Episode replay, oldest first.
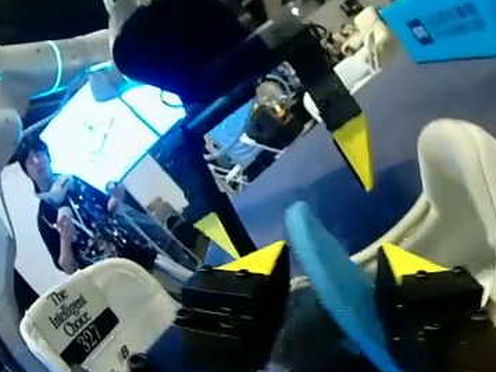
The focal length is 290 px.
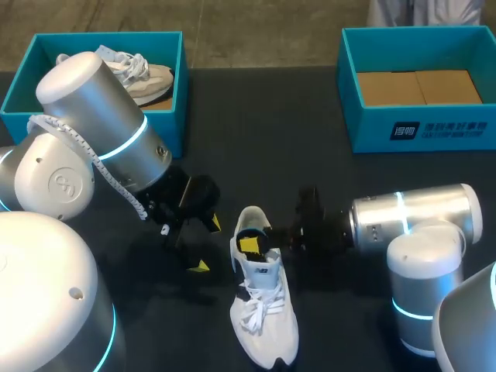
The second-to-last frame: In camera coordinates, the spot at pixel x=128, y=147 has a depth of 1.79 meters.
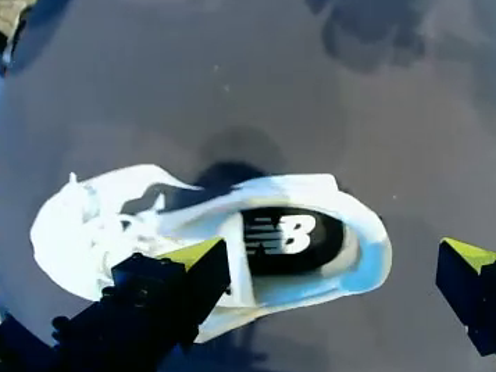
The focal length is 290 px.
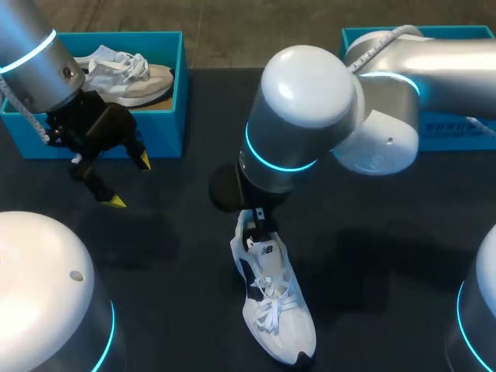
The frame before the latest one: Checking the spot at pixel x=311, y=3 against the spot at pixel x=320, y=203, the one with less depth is the spot at pixel x=320, y=203.
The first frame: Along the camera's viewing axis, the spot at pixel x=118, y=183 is 1.81 meters out.
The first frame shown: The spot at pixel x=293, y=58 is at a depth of 0.16 meters.
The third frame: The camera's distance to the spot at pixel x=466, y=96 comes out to 0.25 meters.
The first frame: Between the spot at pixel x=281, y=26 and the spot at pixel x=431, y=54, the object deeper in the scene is the spot at pixel x=431, y=54.
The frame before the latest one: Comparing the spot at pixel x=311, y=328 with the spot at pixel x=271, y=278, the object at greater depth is the spot at pixel x=311, y=328.
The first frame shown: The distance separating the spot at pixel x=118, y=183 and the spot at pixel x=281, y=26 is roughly 1.88 meters.
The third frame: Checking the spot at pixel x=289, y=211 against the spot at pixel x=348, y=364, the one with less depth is the spot at pixel x=289, y=211.
